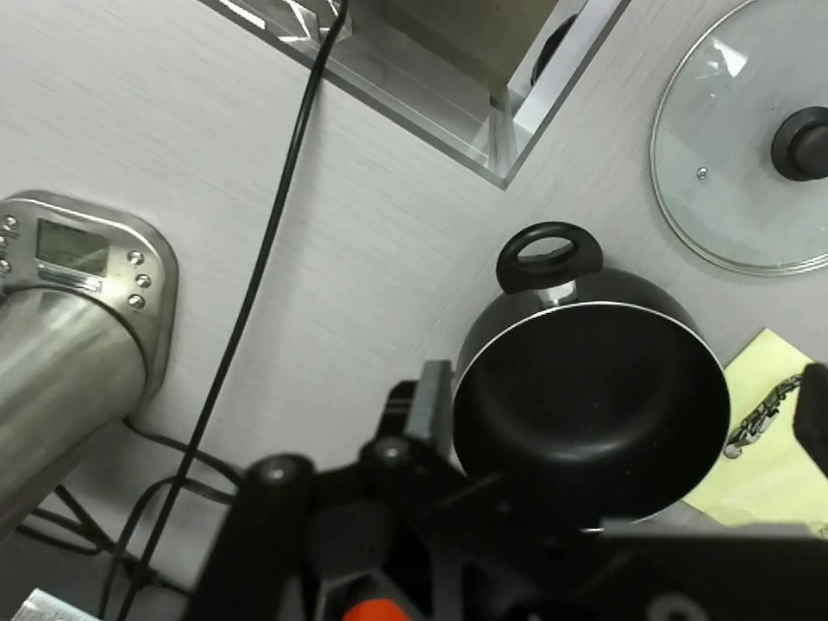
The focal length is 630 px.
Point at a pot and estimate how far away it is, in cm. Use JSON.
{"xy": [592, 408], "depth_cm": 65.9}
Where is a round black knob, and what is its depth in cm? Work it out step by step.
Position in the image: (810, 147)
Edge pixels: (811, 107), (811, 179)
Span in pixels = 179 − 107 = 72 px
True span ≈ 5.7 cm
Distance from the camera = focal length × true span ÷ span in pixels = 630 × 5.7 ÷ 72 = 49.9 cm
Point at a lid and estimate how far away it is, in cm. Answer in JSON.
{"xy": [802, 115], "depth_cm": 50.5}
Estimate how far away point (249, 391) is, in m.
0.662
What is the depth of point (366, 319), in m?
0.624
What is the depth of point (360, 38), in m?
0.521
